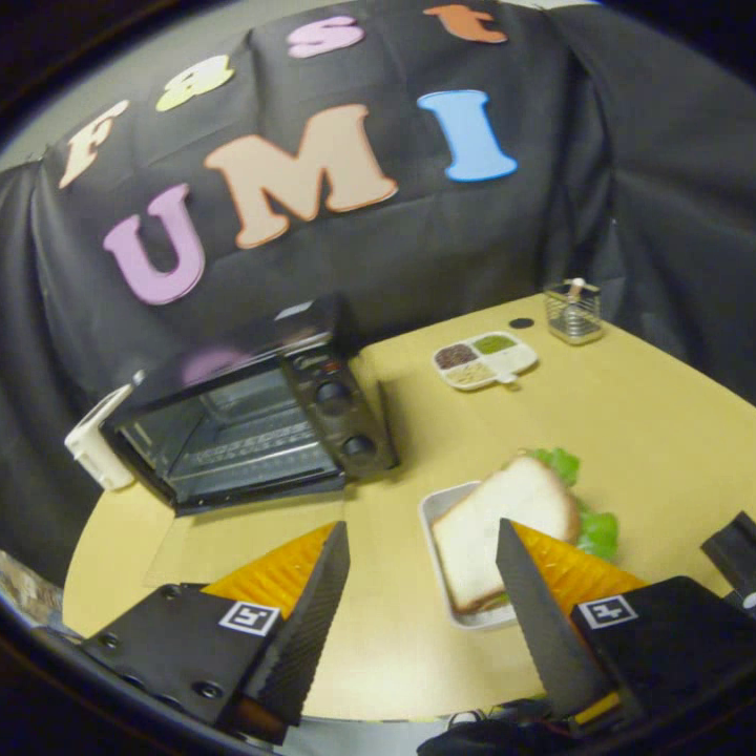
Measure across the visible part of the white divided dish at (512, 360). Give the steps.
Actual size: about 15.7 cm
Edge pixels: (436, 370), (532, 349)
Size in the image = sqrt((532 - 436)^2 + (370 - 349)^2) = 98 px
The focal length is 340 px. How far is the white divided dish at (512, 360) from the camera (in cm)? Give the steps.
Depth = focal length * actual size / size in the image = 340 * 15.7 / 98 = 54.5 cm
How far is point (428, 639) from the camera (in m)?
0.191
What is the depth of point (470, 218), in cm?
64.5
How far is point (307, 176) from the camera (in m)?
0.537
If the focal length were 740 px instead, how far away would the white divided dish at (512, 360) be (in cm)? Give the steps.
Depth = focal length * actual size / size in the image = 740 * 15.7 / 98 = 118.6 cm
